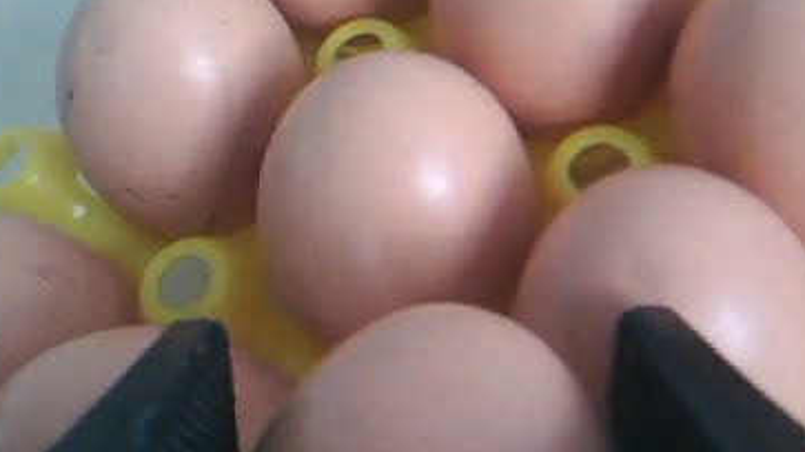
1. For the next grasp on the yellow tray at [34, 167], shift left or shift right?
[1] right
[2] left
[2]
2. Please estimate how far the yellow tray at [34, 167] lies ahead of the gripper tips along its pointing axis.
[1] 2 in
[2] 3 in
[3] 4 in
[2]
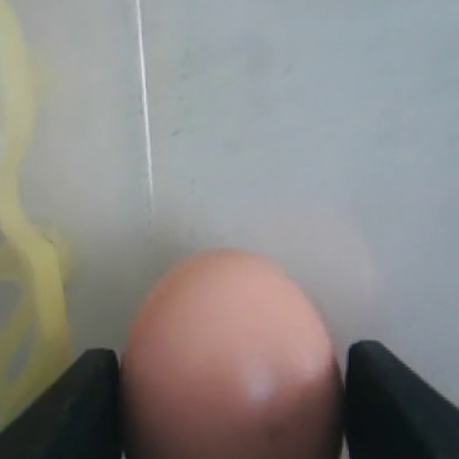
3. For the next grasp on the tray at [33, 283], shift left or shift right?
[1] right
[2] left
[2]
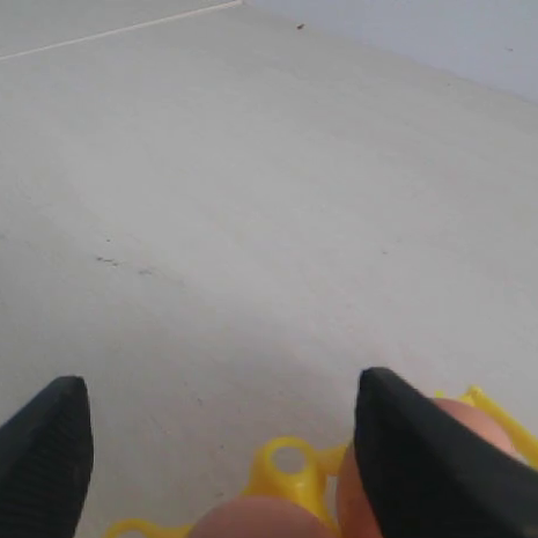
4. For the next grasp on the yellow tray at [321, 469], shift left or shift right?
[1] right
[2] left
[1]
